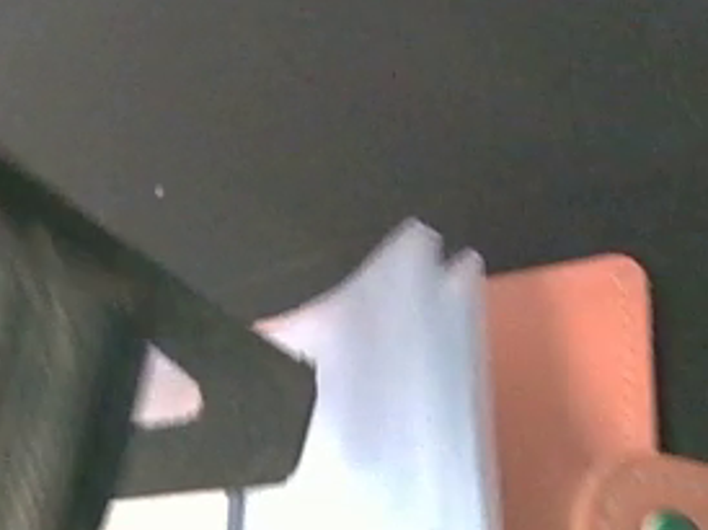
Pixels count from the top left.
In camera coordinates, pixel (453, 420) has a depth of 140 millimeters.
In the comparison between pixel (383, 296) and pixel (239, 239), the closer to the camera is pixel (383, 296).
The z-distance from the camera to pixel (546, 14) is 193 millimeters.
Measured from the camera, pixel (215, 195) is 221 millimeters away.
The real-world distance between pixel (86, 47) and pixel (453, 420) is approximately 168 millimeters.
